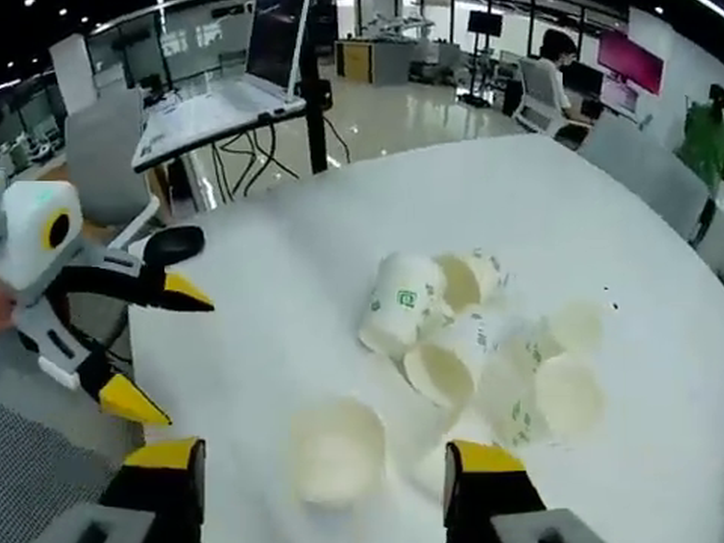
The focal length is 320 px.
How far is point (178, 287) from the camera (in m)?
0.238
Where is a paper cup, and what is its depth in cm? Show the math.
Location: (409, 281)
Opposite edges: (384, 353), (419, 257)
Apparent size = √((419 − 384)² + (353 − 257)²) = 102 px
Physical size ≈ 9.7 cm
Distance = focal length × physical size / apparent size = 320 × 9.7 / 102 = 30.4 cm
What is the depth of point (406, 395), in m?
0.275
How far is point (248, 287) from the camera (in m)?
0.380
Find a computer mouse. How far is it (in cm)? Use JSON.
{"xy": [175, 243], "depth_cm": 41.6}
